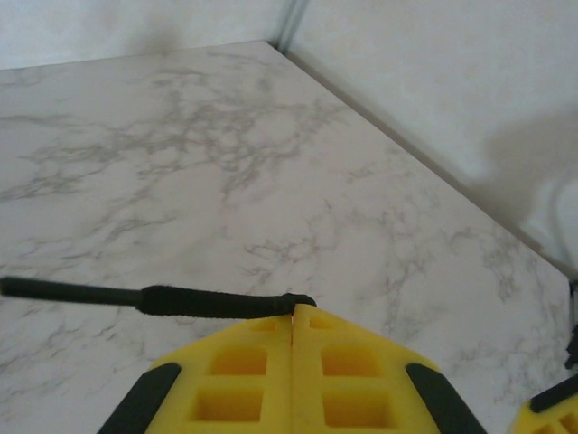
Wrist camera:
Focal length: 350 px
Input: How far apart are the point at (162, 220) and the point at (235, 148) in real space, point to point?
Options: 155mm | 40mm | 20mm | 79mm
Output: 155mm
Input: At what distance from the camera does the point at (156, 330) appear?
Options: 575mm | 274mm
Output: 274mm
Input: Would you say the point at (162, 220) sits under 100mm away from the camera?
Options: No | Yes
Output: No
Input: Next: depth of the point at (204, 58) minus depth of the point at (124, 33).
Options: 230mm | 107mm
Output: 107mm
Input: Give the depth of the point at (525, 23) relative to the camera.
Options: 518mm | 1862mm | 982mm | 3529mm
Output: 518mm
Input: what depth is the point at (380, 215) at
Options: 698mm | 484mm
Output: 484mm
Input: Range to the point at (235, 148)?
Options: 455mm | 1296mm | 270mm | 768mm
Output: 455mm
